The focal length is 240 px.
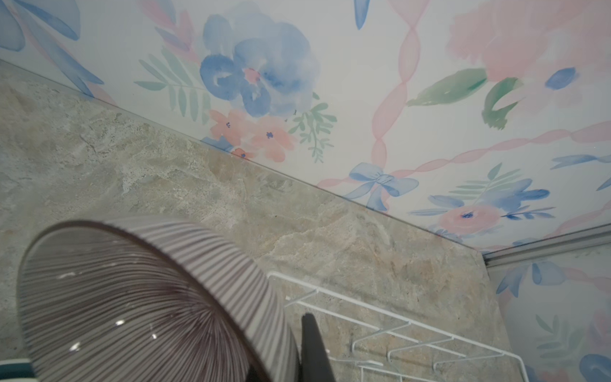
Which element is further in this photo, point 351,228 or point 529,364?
point 529,364

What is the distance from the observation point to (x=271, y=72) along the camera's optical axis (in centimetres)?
31.2

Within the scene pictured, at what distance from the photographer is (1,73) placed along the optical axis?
0.908 ft

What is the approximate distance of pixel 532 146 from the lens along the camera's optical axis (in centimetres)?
41.2

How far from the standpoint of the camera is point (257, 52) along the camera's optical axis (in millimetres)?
290

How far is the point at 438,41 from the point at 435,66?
1.14 inches

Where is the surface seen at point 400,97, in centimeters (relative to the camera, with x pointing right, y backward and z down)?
(12.9, -34.2, -11.9)

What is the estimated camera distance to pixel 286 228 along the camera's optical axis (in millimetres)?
410

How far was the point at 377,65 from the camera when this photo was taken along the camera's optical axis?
305 millimetres

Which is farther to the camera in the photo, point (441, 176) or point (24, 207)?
point (441, 176)

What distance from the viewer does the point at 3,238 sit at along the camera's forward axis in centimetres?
22.2

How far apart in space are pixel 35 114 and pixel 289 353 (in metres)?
0.42

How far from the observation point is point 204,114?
1.191 feet

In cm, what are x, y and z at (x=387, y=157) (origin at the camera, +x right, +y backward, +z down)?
(14.2, -43.8, -5.5)

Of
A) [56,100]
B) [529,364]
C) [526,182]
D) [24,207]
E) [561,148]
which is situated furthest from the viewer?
[529,364]

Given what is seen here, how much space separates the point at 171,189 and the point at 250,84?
0.578ft

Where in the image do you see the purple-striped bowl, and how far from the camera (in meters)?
(141,305), 0.105 meters

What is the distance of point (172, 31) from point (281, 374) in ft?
1.10
